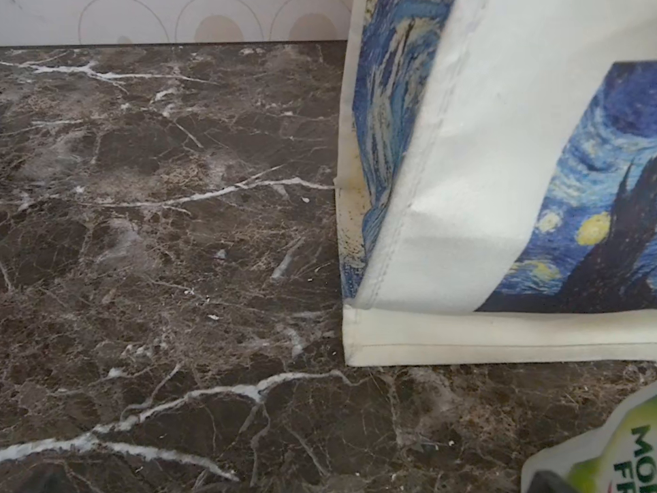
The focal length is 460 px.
how far behind the surface at (x=423, y=413), depth-wise, is the surface at (x=88, y=112) in centimeters? Tell me briefly.
Around 13.8 cm, I think.
What distance is the surface at (x=267, y=67) from the camera at in centimeters? Tell me briefly.
47.7 cm from the camera.
How far does the camera sit from the surface at (x=280, y=195) in centimeters? Tell me briefly.
Maybe 37.7 cm.
